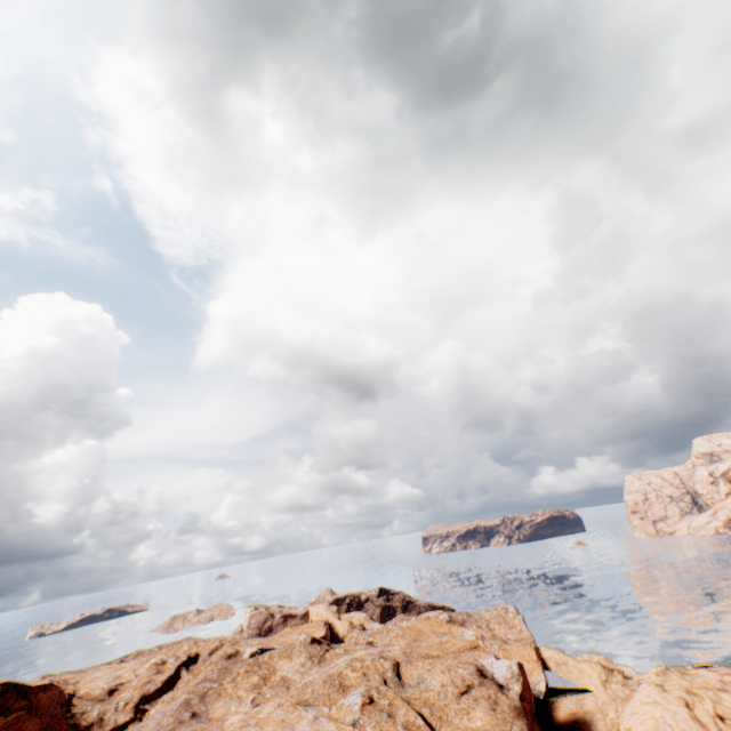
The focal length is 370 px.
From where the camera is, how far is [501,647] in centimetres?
5650

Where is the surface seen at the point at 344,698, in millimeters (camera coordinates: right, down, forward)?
(-1928, 30374, 33344)

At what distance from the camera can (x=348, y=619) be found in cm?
7631

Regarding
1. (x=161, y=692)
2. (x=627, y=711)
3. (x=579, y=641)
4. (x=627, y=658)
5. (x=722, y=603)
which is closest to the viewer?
(x=627, y=711)

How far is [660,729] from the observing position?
2262cm

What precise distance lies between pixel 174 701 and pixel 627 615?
282ft

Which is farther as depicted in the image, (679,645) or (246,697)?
(679,645)

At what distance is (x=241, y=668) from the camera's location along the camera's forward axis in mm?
47969

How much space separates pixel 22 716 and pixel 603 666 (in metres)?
66.6

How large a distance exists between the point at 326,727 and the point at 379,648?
773 inches

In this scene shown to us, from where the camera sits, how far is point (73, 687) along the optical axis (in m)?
54.3

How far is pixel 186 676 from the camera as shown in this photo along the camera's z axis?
54.9 meters

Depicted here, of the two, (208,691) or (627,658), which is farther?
(627,658)

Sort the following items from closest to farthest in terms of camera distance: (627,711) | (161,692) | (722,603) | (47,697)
1. (627,711)
2. (47,697)
3. (161,692)
4. (722,603)

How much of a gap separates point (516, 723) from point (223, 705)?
99.4 feet

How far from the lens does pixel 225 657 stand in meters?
53.6

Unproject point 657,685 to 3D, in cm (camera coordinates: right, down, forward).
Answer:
(2032, 2231, 2545)

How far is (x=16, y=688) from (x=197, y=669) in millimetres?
27789

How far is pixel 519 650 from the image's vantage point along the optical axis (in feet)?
180

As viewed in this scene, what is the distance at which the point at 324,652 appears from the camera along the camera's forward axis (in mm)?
51344

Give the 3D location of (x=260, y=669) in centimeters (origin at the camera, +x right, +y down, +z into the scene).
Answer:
(-1371, 3992, 4794)

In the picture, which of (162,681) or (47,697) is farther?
(162,681)

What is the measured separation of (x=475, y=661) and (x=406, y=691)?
750cm
